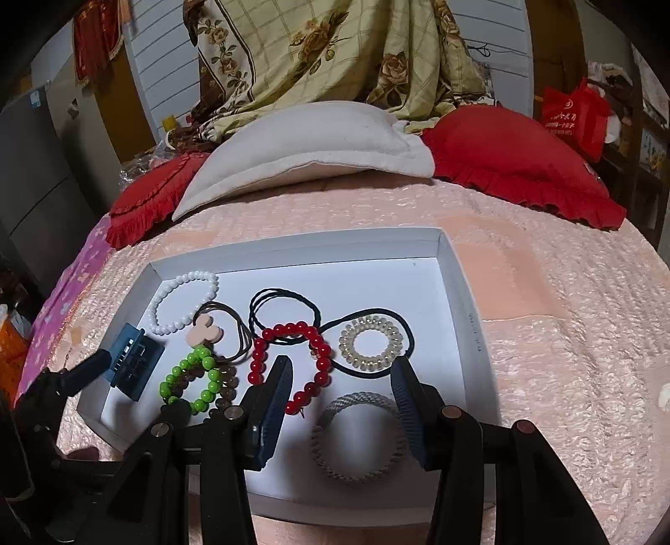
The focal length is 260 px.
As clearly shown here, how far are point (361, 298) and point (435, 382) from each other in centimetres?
8.9

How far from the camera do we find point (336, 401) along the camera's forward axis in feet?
0.499

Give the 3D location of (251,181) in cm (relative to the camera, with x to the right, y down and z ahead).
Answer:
(-12.5, -17.0, 33.5)

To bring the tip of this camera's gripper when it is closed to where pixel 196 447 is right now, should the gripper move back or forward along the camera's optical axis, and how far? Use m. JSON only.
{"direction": "back", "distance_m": 0.064}

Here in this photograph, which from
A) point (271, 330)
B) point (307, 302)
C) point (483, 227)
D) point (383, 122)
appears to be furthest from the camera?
point (383, 122)

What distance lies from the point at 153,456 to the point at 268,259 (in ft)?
0.696

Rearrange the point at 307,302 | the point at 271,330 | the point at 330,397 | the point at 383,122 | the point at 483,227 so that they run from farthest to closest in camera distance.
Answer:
the point at 383,122
the point at 483,227
the point at 307,302
the point at 271,330
the point at 330,397

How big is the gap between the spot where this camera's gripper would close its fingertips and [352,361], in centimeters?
4.0

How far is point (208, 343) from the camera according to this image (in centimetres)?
19.7

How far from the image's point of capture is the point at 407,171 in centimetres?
28.6

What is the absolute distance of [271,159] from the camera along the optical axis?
0.322m

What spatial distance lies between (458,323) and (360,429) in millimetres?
99

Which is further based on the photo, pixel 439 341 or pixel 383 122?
pixel 383 122

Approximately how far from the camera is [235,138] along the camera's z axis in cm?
36.9

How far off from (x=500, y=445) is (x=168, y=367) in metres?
0.244

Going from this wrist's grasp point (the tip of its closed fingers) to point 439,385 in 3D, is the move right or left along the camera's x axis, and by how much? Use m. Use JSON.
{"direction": "right", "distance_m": 0.064}

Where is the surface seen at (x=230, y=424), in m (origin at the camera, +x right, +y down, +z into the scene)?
(-0.034, 0.040, 0.070)

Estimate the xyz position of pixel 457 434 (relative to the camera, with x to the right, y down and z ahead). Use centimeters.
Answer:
(3.6, 4.1, 6.4)

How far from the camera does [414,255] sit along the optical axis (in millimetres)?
225

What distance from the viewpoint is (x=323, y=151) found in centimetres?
30.2

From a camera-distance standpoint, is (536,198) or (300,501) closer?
(300,501)

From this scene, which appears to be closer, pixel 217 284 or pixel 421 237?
pixel 421 237

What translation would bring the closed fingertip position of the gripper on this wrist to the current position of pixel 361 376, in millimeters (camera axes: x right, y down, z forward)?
(15, 14, 32)

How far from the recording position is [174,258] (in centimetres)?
25.7

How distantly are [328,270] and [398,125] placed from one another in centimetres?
40.3

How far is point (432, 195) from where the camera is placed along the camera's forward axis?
28.2 centimetres

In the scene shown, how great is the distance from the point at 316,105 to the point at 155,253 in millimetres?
358
